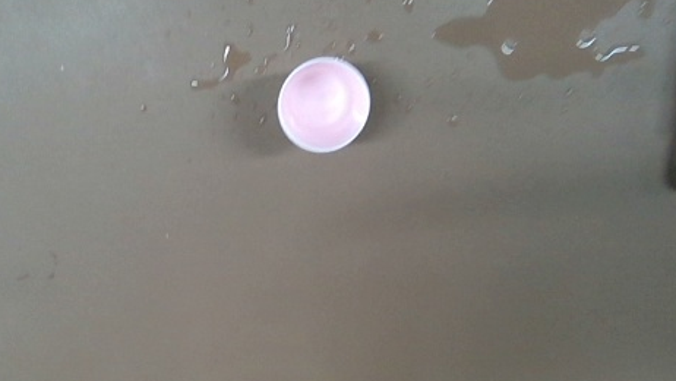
Give your best guess for how wide the pink cup is.
3.0 inches
